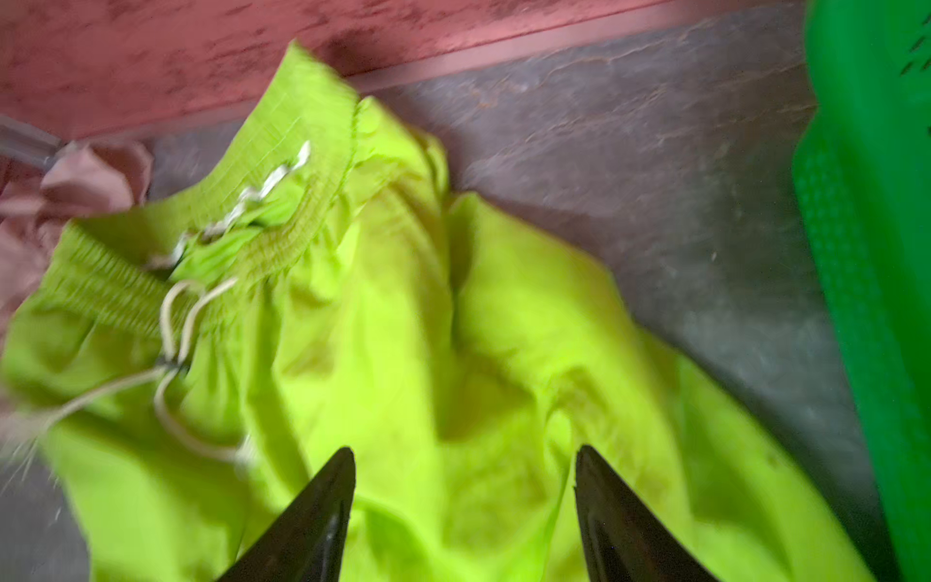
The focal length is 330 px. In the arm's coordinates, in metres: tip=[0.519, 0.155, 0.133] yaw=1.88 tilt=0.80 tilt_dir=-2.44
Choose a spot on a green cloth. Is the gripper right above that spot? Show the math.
Green cloth: pixel (412, 332)
Spot straight below the gripper: (517, 426)
Error right in the image ≈ -0.050 m
Error up in the image ≈ 0.046 m
Image right, in the arm's axes = (cos(yaw), sin(yaw)) = (cos(1.88), sin(1.88)) = (-0.304, 0.953)
Image up, in the arm's axes = (-sin(yaw), cos(yaw)) = (-0.953, -0.304)
Move = error right × image right + error up × image up = -0.050 × (-0.304, 0.953) + 0.046 × (-0.953, -0.304) = (-0.029, -0.062) m
Goal = tip + move = (0.519, 0.155) + (-0.029, -0.062) = (0.490, 0.093) m
Length of the move = √((-0.029)² + (-0.062)²) = 0.068 m
Lined up (within 0.02 m)? 0.068 ≥ 0.02, so no
